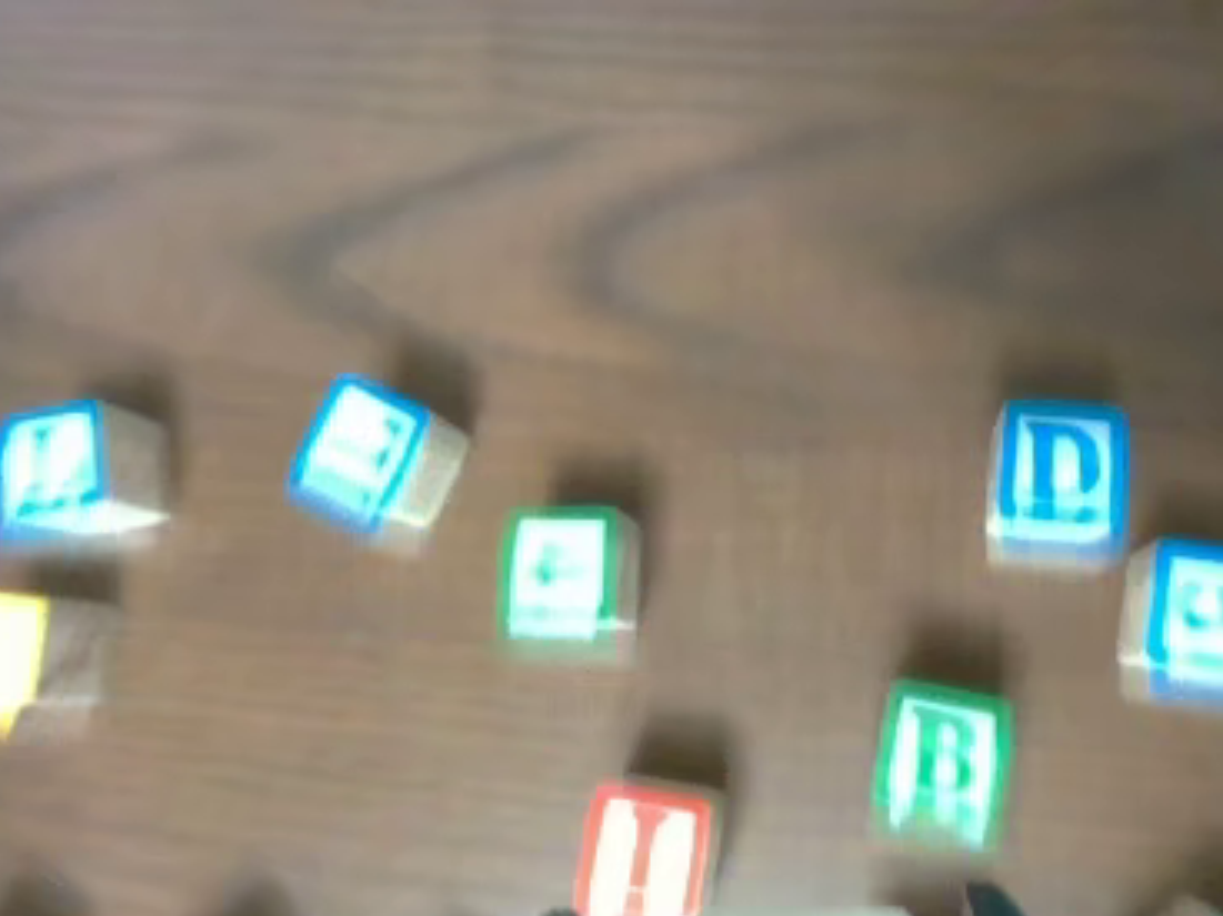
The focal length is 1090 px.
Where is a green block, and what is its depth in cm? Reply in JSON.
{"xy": [944, 727], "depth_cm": 26.4}
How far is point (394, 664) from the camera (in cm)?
31.4
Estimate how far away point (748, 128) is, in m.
0.32
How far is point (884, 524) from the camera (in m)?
0.30
